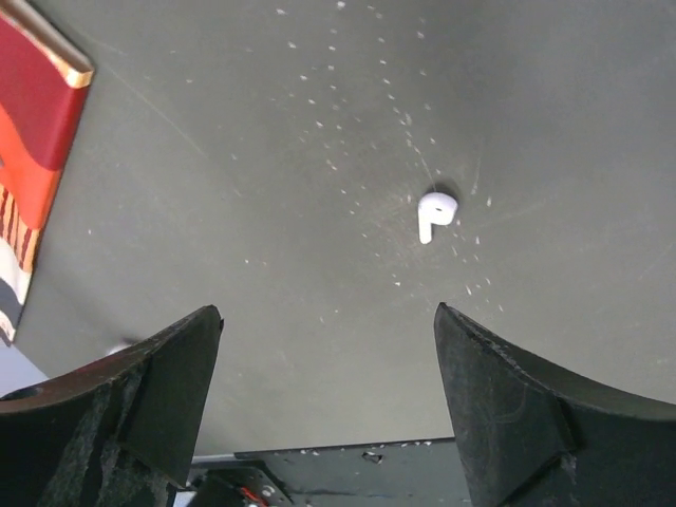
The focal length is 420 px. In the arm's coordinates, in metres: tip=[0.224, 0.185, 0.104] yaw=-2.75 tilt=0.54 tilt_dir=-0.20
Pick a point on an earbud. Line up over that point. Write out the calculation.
Earbud: pixel (437, 208)
Going straight down, the gripper lands at: (409, 208)
Gap right in the image ≈ 0.017 m
Gap up in the image ≈ 0.009 m
Image right, in the arm's axes = (cos(yaw), sin(yaw)) = (cos(-2.75), sin(-2.75)) = (-0.924, -0.382)
Image up, in the arm's axes = (-sin(yaw), cos(yaw)) = (0.382, -0.924)
Move = gap right × image right + gap up × image up = 0.017 × (-0.924, -0.382) + 0.009 × (0.382, -0.924) = (-0.012, -0.015) m
Goal = tip + move = (0.224, 0.185) + (-0.012, -0.015) = (0.212, 0.170) m
Length of the move = √((-0.012)² + (-0.015)²) = 0.019 m
Lined up already (within 0.02 m)? 0.019 < 0.02, so yes
